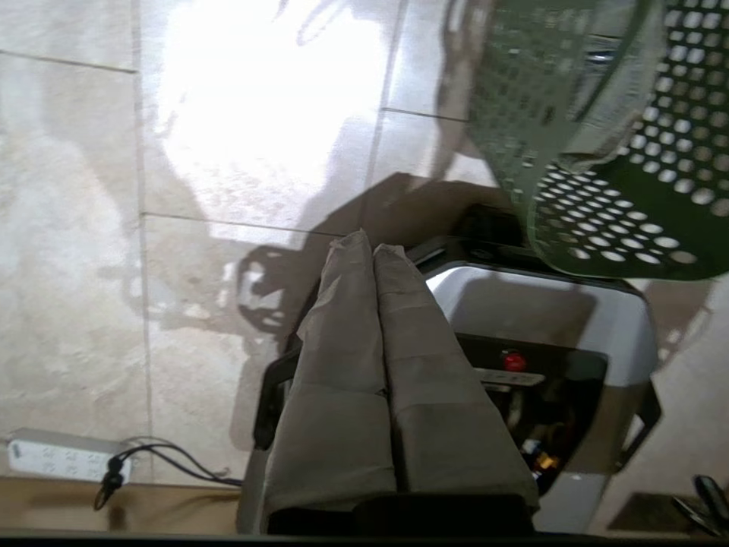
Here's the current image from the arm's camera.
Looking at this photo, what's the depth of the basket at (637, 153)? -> ~655mm
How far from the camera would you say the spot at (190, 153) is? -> ~688mm
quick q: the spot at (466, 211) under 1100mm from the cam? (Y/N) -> Y
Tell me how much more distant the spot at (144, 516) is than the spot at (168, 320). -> ~168mm
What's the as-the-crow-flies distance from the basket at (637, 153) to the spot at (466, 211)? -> ~246mm
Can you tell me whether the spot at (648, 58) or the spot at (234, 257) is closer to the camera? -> The spot at (648, 58)
